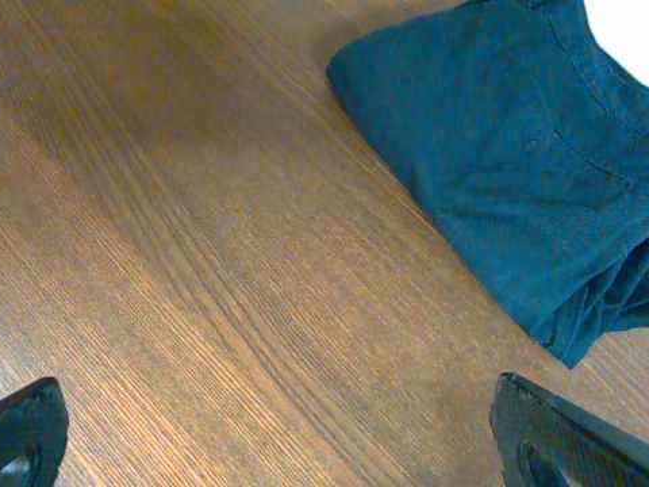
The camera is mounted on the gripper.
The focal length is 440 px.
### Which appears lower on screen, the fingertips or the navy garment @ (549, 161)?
the fingertips

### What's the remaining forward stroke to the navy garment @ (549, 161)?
245 mm

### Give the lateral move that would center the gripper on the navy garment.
right 196 mm

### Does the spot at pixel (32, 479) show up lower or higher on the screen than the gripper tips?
lower

